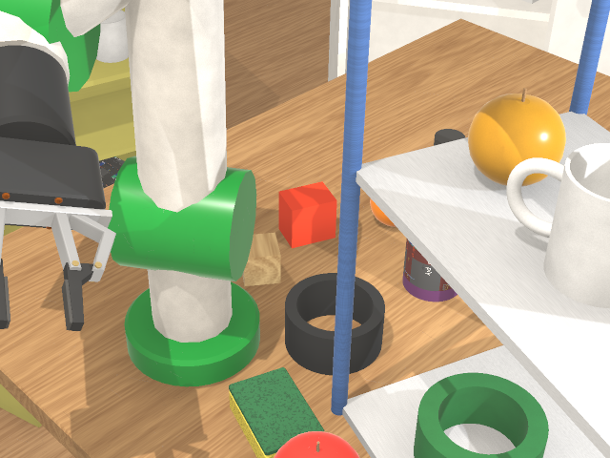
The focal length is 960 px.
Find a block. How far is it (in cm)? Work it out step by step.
Position in the image: (263, 260)
Edge pixels: (261, 234), (261, 284)
Span in the image = 284 - 234 = 50 px
Actual span ≈ 5.5 cm
Depth = focal length * actual span / span in the image = 960 * 5.5 / 50 = 105.6 cm
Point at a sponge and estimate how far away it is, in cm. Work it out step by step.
Position in the image: (271, 411)
Edge pixels: (241, 427), (302, 394)
Span in the image = sqrt((302 - 241)^2 + (427 - 394)^2) = 69 px
Actual span ≈ 6.2 cm
Depth = focal length * actual span / span in the image = 960 * 6.2 / 69 = 86.3 cm
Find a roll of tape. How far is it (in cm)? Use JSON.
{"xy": [319, 343], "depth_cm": 91.0}
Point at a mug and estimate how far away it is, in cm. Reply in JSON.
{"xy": [574, 221], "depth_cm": 58.7}
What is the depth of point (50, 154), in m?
0.654
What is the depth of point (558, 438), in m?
0.860
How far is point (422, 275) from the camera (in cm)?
100.5
